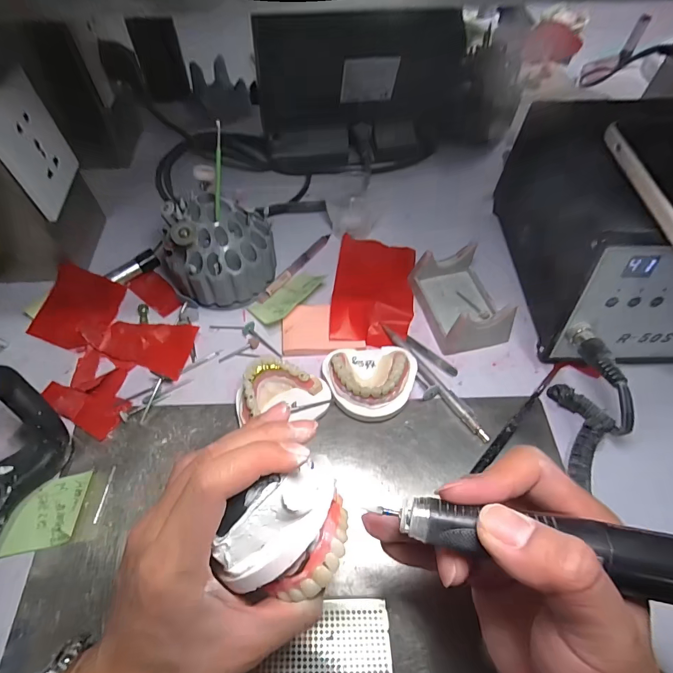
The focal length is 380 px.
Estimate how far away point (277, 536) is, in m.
0.151
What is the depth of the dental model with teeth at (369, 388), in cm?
31.5
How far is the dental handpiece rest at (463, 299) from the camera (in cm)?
35.4
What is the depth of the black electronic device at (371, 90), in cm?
43.3
